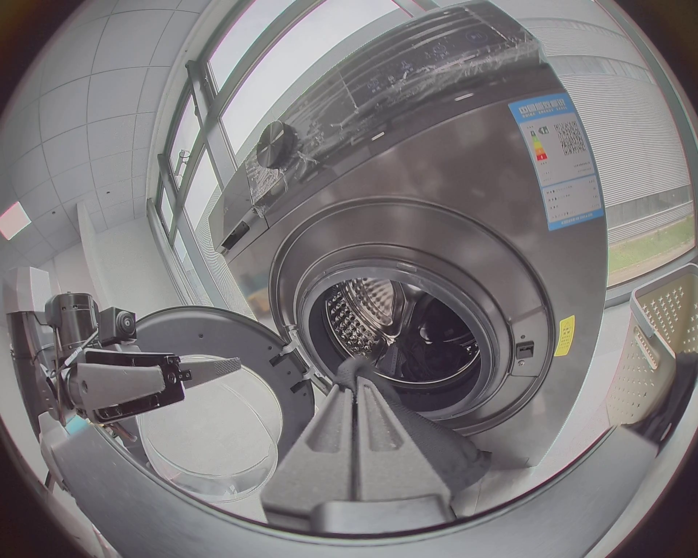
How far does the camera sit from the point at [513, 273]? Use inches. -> 5.7
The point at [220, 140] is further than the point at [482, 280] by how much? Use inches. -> 35.3
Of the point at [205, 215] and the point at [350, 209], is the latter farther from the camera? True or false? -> false
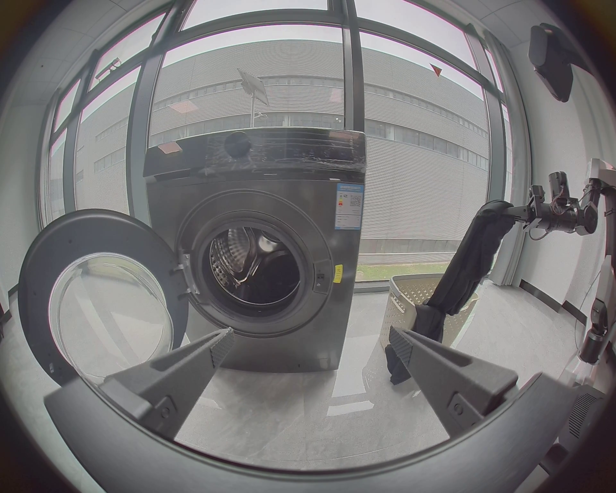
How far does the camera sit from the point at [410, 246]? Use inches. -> 44.7
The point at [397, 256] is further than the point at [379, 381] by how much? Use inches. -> 24.4
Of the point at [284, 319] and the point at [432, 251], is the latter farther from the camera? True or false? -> true
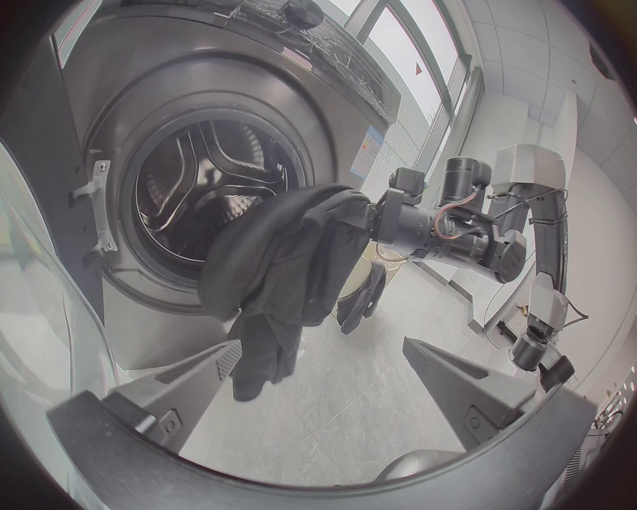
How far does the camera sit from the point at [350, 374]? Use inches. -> 22.6
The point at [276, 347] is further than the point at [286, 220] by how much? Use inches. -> 3.1
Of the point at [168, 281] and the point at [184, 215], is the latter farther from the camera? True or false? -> true
